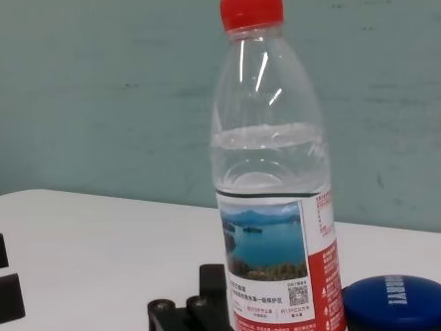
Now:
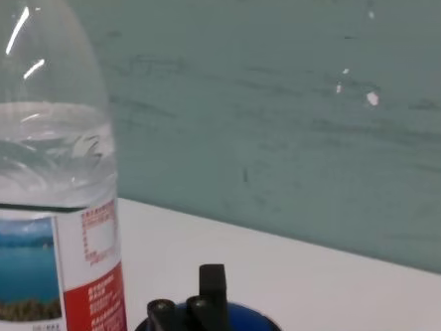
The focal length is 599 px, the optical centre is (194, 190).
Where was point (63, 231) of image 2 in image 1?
[305, 210]
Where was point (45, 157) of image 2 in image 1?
[292, 158]
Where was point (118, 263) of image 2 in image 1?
[335, 239]
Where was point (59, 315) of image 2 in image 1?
[305, 274]
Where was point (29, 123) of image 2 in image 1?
[276, 136]
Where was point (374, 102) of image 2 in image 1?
out of view
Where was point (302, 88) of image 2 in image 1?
[428, 98]
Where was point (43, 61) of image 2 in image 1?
[280, 90]
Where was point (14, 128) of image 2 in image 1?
[269, 140]
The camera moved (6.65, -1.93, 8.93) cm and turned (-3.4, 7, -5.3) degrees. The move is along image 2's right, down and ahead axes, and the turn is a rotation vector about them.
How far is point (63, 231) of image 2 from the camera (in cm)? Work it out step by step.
Match in image 1: (305, 210)
Lens distortion: small
Without the rotation = (305, 210) rotated by (3.4, -7, 5.3) degrees = (230, 181)
Shift in x = 230 - 63 = 167 px
Pixels from centre = 230 - 194 = 36 px
Depth = (focal length * move right - pixels from centre * move ahead) / shift = (599 * 6.65 - 36 * 8.93) / 167 = (3983.35 - 321.48) / 167 = 3661.87 / 167 = 21.9 cm
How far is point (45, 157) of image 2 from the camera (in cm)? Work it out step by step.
Match in image 1: (292, 158)
Lens distortion: small
Without the rotation = (292, 158) rotated by (3.4, -7, 5.3) degrees = (222, 129)
Shift in x = 222 - 45 = 177 px
Pixels from centre = 222 - 194 = 28 px
Depth = (focal length * move right - pixels from centre * move ahead) / shift = (599 * 6.65 - 28 * 8.93) / 177 = (3983.35 - 250.04) / 177 = 3733.31 / 177 = 21.1 cm
